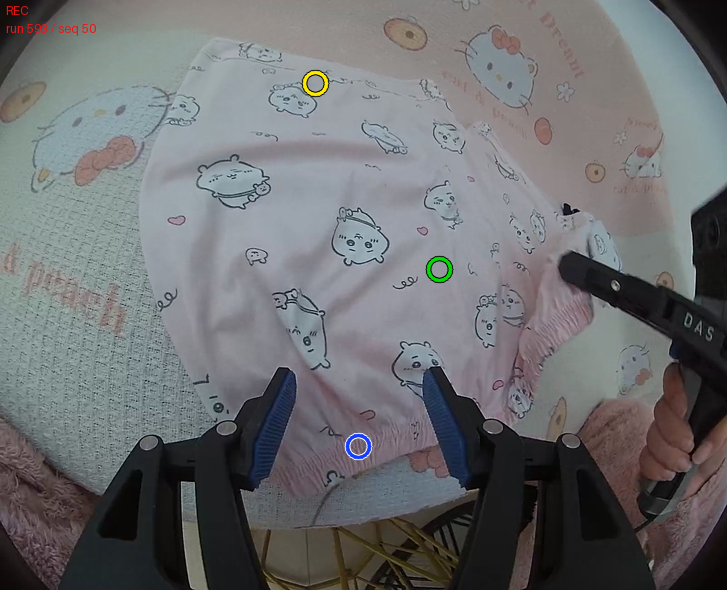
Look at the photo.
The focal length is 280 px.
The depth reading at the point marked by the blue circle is 5.4 inches.
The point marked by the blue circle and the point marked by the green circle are 5.0 inches apart.
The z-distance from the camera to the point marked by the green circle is 7.4 inches.
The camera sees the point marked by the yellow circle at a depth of 7.3 inches.
